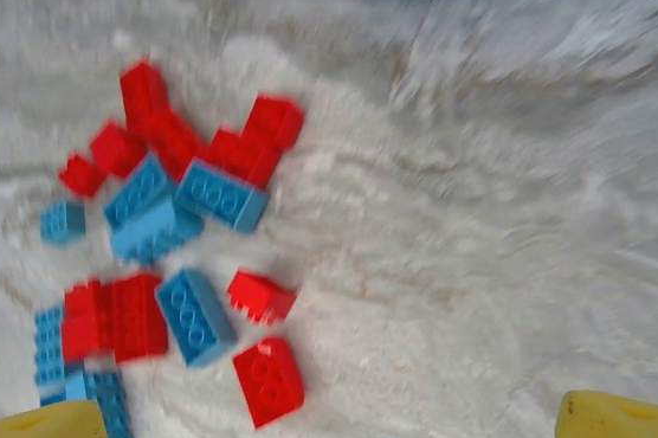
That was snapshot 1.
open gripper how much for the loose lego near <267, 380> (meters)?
About 0.036 meters.
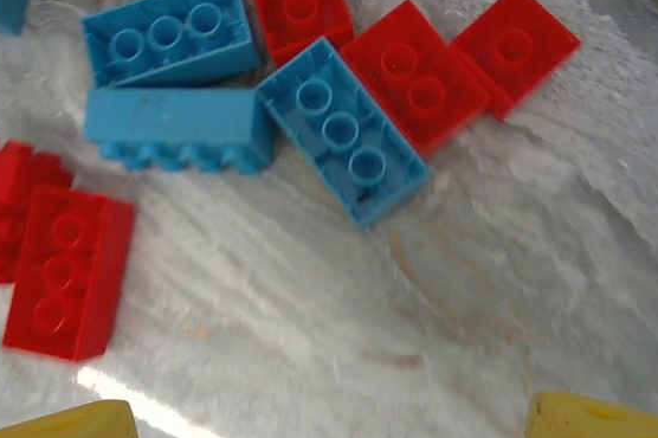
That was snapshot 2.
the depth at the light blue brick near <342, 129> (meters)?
About 0.168 meters.
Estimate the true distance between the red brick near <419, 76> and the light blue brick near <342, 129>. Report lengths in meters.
About 0.033 meters.
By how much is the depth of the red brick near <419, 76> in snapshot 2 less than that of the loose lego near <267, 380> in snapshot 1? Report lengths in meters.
0.117 meters.
